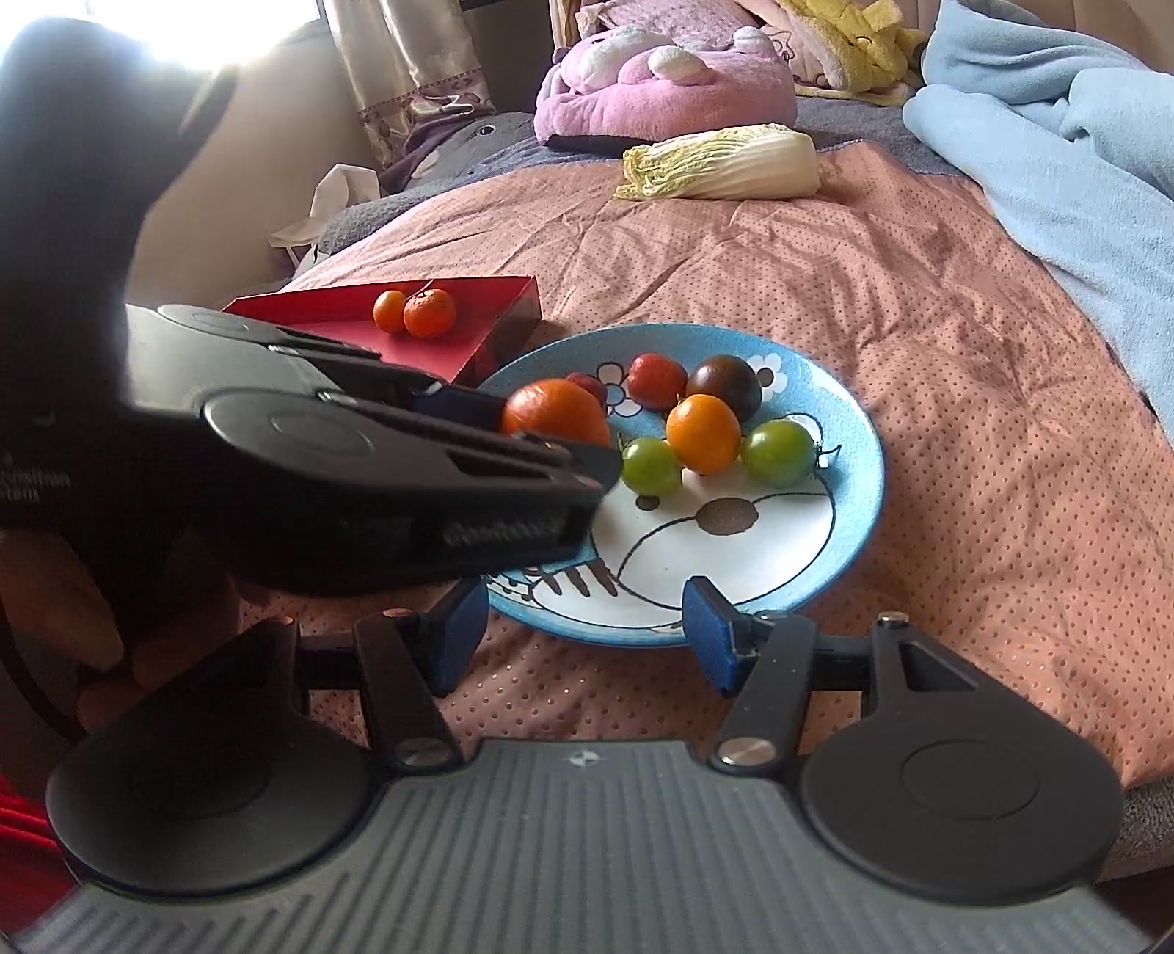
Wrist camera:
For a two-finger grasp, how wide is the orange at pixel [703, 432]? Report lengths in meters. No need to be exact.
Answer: 0.03 m
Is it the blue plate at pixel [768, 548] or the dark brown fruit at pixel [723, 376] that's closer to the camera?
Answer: the blue plate
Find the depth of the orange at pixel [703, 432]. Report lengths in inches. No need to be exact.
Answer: 9 in
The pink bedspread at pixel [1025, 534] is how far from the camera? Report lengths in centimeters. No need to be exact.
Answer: 18 cm
